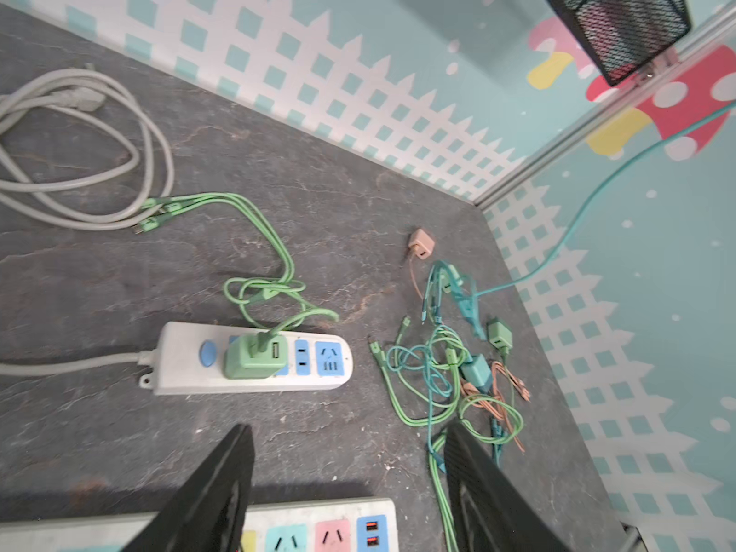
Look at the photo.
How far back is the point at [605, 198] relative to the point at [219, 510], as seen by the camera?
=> 64.5 cm
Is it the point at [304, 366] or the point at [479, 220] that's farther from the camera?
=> The point at [479, 220]
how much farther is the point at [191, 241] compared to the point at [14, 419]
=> 12.7 cm
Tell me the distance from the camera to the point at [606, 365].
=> 69.2 cm
